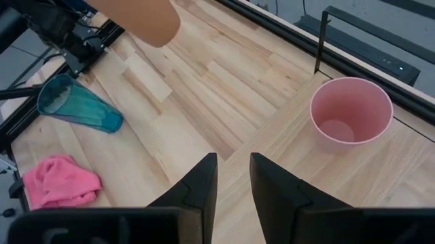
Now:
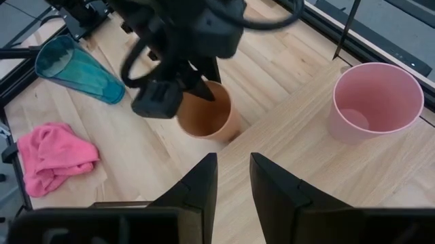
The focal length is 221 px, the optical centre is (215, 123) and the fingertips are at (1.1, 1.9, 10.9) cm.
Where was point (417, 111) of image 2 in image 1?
[389, 119]
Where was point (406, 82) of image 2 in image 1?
[376, 92]
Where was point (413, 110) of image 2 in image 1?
[385, 119]
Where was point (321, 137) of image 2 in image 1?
[310, 150]
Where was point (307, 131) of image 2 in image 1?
[296, 144]
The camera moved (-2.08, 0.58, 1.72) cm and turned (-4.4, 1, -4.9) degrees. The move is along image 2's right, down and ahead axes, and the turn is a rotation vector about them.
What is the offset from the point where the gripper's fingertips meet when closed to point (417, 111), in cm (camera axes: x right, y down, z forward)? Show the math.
In image 1: (389, 119)
Lens distortion: small
Corrected for the turn = (389, 119) rotated by (4.4, -1, 4.9) degrees = (384, 117)
Disparity in x = 384 - 417 = -33 px
Pixels from centre = 384 - 215 = 169 px
Depth = (focal length * move right - pixels from centre * move ahead) / disparity = (221 * (-2.08) - 169 * 1.72) / (-33) = (-459.68 - 290.68) / (-33) = -750.36 / (-33) = 22.7 cm
Right of the camera ≈ 21.1 cm
Down from the camera ≈ -1.3 cm
From the fingertips = (right, down, depth) - fingertips = (21.1, -1.3, 22.7) - (1.1, 1.9, 10.9) = (20.0, -3.2, 11.8) cm
Would closing now pinch that exact spot? no
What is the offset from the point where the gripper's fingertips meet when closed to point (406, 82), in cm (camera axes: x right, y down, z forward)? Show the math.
In image 1: (376, 92)
Lens distortion: small
Corrected for the turn = (376, 92) rotated by (4.4, -1, 4.9) degrees = (375, 89)
Disparity in x = 375 - 406 = -31 px
Pixels from centre = 375 - 215 = 160 px
Depth = (focal length * move right - pixels from centre * move ahead) / disparity = (221 * (-2.08) - 160 * 1.72) / (-31) = (-459.68 - 275.2) / (-31) = -734.88 / (-31) = 23.7 cm
Right of the camera ≈ 20.8 cm
Down from the camera ≈ -4.5 cm
From the fingertips = (right, down, depth) - fingertips = (20.8, -4.5, 23.7) - (1.1, 1.9, 10.9) = (19.7, -6.4, 12.8) cm
Would closing now pinch that exact spot? no
